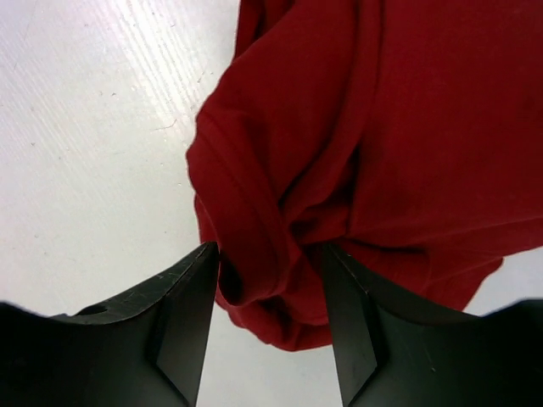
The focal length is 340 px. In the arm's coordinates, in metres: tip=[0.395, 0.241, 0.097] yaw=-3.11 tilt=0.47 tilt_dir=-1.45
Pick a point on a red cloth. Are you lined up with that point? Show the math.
Red cloth: pixel (370, 126)
Where the gripper would land: (268, 248)
Error right in the picture ≈ 0.048 m
Error up in the picture ≈ 0.049 m
Picture right, in the arm's axes = (cos(yaw), sin(yaw)) = (cos(-3.11), sin(-3.11)) = (-1.000, -0.032)
Picture up, in the arm's axes = (-sin(yaw), cos(yaw)) = (0.032, -1.000)
Move = error right × picture right + error up × picture up = 0.048 × (-1.000, -0.032) + 0.049 × (0.032, -1.000) = (-0.046, -0.051) m
New position = tip + move = (0.395, 0.241) + (-0.046, -0.051) = (0.349, 0.190) m
Distance to move = √((-0.046)² + (-0.051)²) = 0.069 m
Lined up (within 0.02 m)? 0.069 ≥ 0.02, so no
